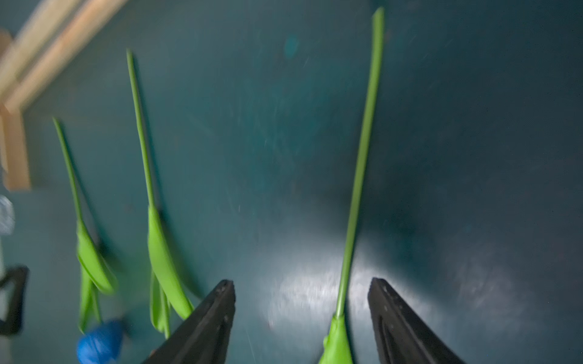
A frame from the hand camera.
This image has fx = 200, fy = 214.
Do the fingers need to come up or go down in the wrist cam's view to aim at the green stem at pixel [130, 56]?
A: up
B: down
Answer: A
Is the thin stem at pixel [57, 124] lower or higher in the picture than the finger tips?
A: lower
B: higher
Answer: B
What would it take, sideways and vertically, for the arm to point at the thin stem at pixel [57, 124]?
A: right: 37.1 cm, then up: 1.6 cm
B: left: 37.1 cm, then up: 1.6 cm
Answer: B
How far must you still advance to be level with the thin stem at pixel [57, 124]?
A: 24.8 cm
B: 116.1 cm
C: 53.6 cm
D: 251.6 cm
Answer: A
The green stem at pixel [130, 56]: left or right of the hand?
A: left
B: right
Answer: A
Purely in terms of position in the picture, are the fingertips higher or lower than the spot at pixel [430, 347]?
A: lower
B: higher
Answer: B
